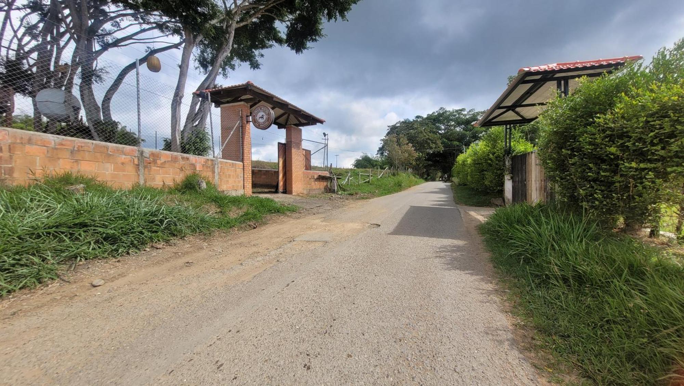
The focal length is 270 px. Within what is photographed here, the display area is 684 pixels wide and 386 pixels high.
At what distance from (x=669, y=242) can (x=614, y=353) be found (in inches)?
107

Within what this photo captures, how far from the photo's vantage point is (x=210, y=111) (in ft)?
24.2

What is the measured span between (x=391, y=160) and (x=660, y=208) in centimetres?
2872

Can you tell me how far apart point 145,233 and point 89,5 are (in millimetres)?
11470

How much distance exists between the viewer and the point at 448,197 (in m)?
14.2

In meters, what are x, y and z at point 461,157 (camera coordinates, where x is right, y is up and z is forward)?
(9.00, 2.65, 20.31)

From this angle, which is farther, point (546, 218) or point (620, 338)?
point (546, 218)

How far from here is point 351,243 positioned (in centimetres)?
451

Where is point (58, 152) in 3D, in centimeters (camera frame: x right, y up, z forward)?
(-463, 67, 439)

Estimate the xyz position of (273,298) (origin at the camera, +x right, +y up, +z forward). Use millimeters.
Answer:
(-642, -991, 2520)

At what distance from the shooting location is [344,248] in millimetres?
4191

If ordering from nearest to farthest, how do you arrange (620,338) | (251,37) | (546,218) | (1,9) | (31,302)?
1. (620,338)
2. (31,302)
3. (546,218)
4. (1,9)
5. (251,37)

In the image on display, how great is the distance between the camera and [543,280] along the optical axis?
9.08ft

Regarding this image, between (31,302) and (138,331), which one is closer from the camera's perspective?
(138,331)

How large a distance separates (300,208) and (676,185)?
720 centimetres

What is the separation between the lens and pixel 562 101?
431cm

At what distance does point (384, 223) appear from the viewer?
6.39 metres

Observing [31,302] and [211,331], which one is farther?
[31,302]

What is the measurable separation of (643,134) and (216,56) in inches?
519

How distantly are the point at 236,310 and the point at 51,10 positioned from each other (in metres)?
13.6

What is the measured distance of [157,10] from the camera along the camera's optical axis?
9359 mm

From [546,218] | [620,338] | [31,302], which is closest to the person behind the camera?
[620,338]

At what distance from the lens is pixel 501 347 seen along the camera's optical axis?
1.86 m
